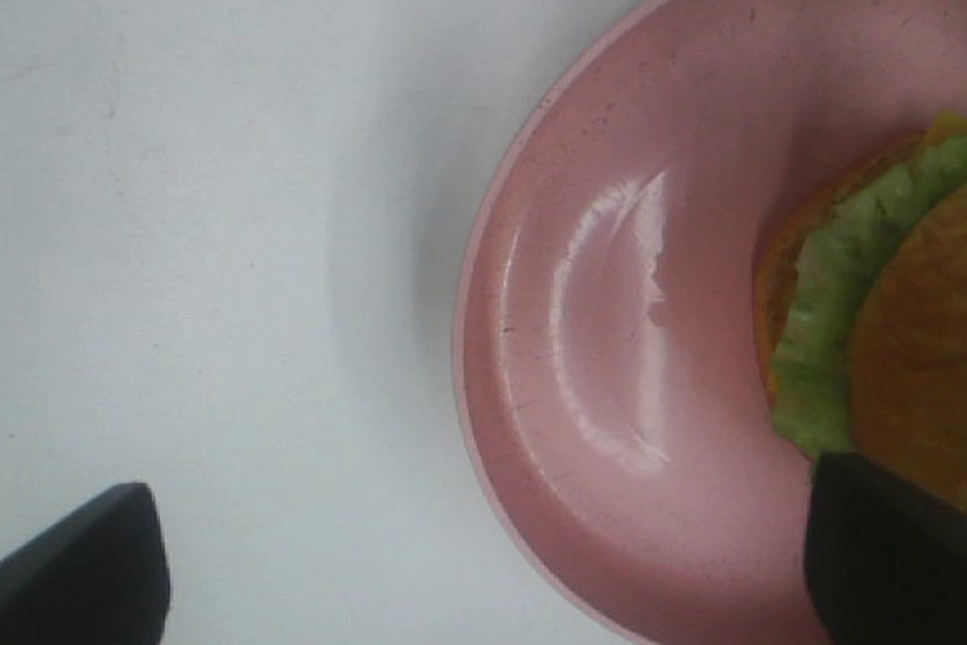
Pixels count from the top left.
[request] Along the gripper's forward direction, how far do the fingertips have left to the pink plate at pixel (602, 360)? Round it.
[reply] about 12 cm
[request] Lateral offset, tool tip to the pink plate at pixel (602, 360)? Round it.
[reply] right: 4 cm
